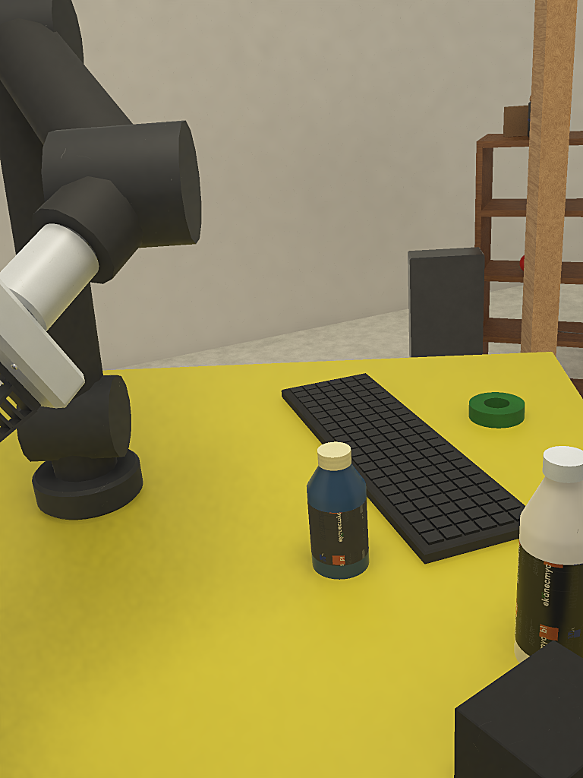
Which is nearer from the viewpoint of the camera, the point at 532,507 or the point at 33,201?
the point at 532,507

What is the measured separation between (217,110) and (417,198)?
1.107 metres

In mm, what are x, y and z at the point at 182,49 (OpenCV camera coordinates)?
(-451, -1404, 3284)

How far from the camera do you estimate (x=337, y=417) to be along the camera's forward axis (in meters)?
1.008

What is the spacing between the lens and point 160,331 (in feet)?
12.002

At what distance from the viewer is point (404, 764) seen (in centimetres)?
53.5

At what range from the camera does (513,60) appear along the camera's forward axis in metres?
3.889

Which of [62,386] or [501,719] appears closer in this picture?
[501,719]

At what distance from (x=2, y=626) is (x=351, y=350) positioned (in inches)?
118.07

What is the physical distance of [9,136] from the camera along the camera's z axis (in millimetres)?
759

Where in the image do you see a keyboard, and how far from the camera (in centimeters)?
(409, 469), 87.2 centimeters

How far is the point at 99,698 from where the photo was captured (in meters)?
0.612

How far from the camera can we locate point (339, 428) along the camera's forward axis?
3.236 ft

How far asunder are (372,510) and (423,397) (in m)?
0.296

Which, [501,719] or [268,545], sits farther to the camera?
[268,545]

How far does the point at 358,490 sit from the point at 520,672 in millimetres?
229

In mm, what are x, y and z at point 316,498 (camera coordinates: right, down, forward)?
(23, 96, 702)

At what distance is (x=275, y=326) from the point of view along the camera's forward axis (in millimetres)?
3877
